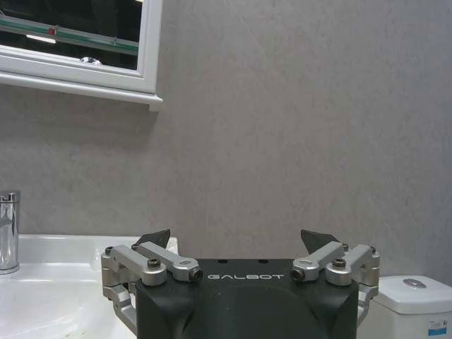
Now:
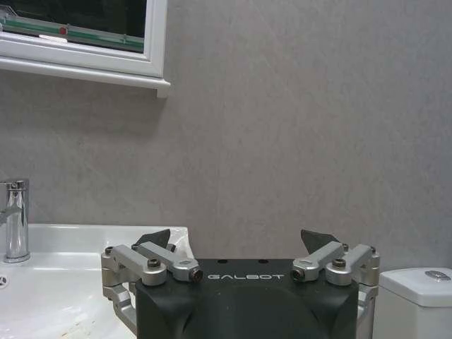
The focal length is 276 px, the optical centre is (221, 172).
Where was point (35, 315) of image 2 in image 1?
[24, 327]
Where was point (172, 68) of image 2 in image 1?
[164, 82]
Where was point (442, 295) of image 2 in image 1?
[418, 302]
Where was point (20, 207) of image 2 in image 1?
[10, 219]
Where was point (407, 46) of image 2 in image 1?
[388, 65]
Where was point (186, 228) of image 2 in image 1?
[175, 239]
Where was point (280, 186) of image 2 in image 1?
[267, 197]
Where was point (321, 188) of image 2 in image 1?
[306, 199]
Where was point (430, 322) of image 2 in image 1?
[406, 328]
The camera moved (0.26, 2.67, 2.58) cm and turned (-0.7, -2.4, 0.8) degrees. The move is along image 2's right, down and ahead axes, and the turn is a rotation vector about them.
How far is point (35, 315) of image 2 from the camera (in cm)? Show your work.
In image 1: (24, 327)
Lens distortion: small
Corrected for the turn = (24, 327) rotated by (0.7, 2.4, -0.8) degrees = (44, 321)
Disparity in x = 44 - 35 = 9 px, too small to triangulate
Depth ≈ 57.5 cm
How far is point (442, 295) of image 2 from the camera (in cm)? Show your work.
In image 1: (418, 302)
Lens distortion: small
Corrected for the turn = (418, 302) rotated by (0.7, 2.4, -0.8) degrees = (437, 299)
Disparity in x = 437 - 442 = -5 px, too small to triangulate
Depth ≈ 82.0 cm
